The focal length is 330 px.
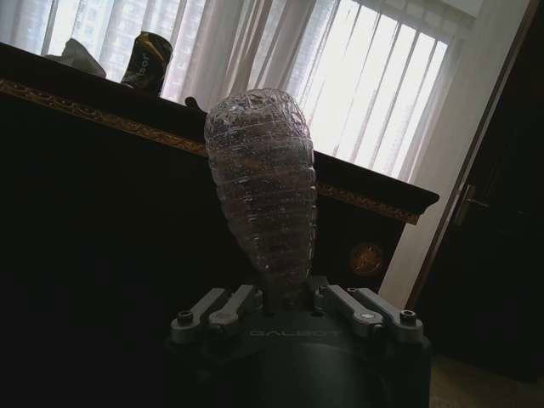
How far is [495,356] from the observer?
1709 mm

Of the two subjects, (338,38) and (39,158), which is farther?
(338,38)

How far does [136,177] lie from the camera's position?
403mm

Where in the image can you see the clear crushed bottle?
[264,183]

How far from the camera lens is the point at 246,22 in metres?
1.654

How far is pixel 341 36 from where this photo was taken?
180.0cm

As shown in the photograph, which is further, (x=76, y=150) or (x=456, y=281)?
(x=456, y=281)

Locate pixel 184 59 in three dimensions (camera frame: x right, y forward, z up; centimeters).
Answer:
(-42.4, 165.1, 73.3)

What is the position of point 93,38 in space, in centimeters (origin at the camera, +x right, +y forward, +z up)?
(-83.9, 156.6, 80.1)

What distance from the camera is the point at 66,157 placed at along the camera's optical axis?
0.391m

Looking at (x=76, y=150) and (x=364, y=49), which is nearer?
(x=76, y=150)

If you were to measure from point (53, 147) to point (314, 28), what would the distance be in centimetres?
169.4

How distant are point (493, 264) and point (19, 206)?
193.3cm

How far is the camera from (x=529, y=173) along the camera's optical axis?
1570 millimetres

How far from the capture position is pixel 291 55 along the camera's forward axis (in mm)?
1732

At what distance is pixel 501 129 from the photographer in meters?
1.561

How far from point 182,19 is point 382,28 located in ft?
3.578

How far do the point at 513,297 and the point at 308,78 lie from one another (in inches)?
61.04
